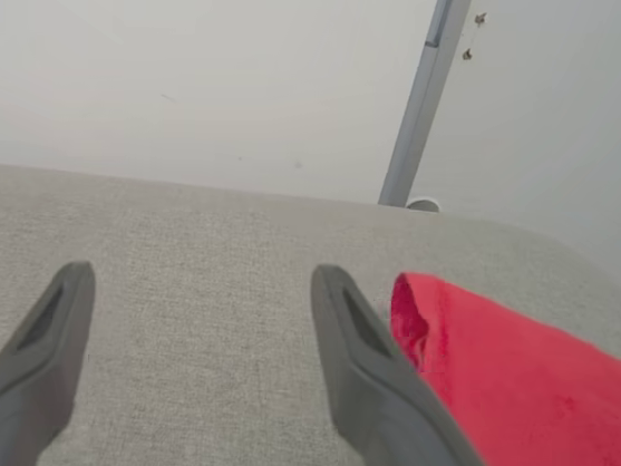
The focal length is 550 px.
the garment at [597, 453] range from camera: 236 mm.
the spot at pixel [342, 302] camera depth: 99 mm.
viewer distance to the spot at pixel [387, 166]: 634 mm.
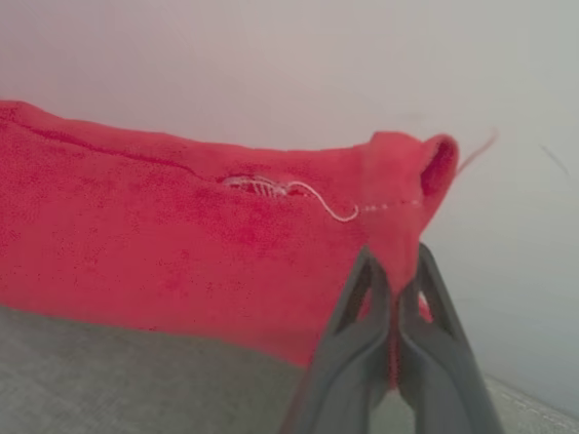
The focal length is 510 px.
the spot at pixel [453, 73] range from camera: 218 mm.
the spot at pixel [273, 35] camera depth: 244 mm.
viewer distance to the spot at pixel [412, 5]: 204 mm.
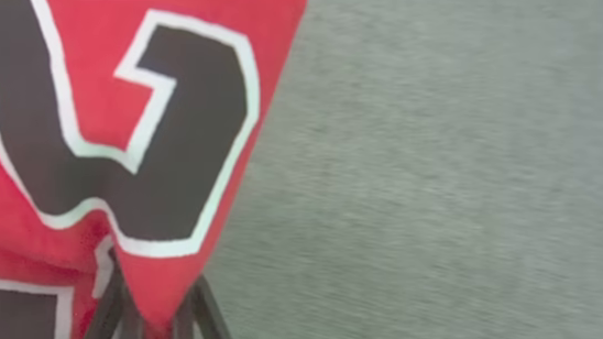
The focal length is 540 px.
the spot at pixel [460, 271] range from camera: 192 mm.
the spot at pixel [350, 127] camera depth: 191 mm.
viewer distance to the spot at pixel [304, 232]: 177 mm.
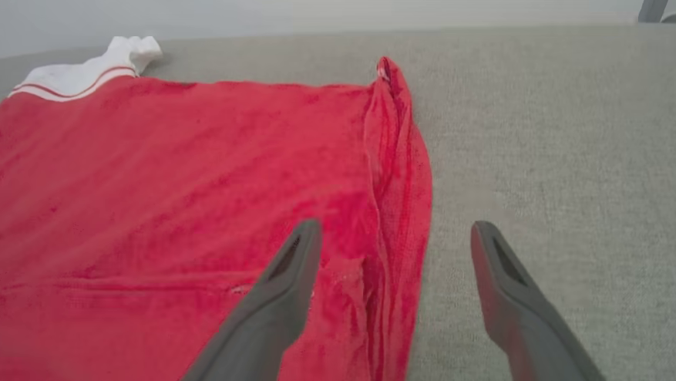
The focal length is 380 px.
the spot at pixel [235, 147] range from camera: 269 mm.
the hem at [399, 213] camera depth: 207 mm.
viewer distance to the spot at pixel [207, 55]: 380 mm.
